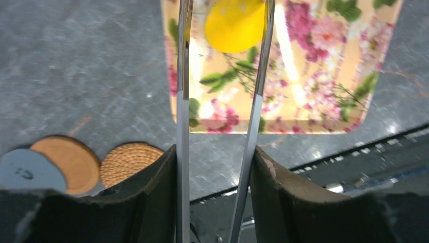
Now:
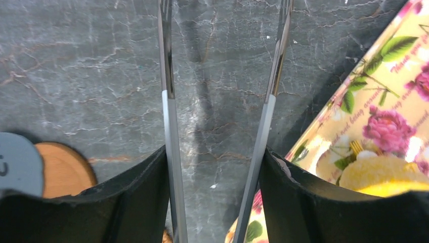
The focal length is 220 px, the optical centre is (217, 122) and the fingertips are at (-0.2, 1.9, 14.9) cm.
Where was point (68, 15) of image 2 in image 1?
out of view
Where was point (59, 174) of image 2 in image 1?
[60, 155]
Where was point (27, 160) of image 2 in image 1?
[35, 159]
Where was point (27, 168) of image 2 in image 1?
[40, 164]
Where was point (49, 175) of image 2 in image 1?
[55, 160]
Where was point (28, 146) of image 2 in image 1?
[27, 151]
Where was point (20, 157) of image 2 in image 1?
[31, 161]
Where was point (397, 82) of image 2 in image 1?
out of view
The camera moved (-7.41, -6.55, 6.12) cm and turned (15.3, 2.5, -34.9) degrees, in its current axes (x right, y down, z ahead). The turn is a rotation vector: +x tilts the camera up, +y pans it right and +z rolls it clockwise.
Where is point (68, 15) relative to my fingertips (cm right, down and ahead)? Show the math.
Match in image 1: out of view, so can't triangulate
Depth ≈ 18.9 cm
Right of the camera ≈ -13.1 cm
Down from the camera ≈ -9.3 cm
Offset = (right, down, depth) − fingertips = (-13.1, -9.3, 18.9) − (-0.2, 1.9, 14.9) = (-12.9, -11.2, 4.0) cm
Between the fingers? no
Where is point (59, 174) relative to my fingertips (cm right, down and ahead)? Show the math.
Match in image 1: (60, 155)
Lens distortion: small
With the camera's turn undone = (60, 155) rotated by (-15.3, -2.5, 34.9) degrees = (35, 109)
Disparity in y = 109 − 174 = -65 px
Pixels from centre = 109 − 122 = -13 px
Depth = (focal length × move down − pixels from centre × move ahead) ÷ disparity = (220 × (-6.55) − (-13) × 6.12) ÷ (-65) = (-1441 − (-79.56)) ÷ (-65) = -1361.44 ÷ (-65) = 20.9 cm
Right of the camera ≈ -15.2 cm
Down from the camera ≈ 5.1 cm
Offset = (right, down, depth) − fingertips = (-15.2, 5.1, 20.9) − (-0.2, 1.9, 14.9) = (-15.0, 3.2, 6.0) cm
Between the fingers? no
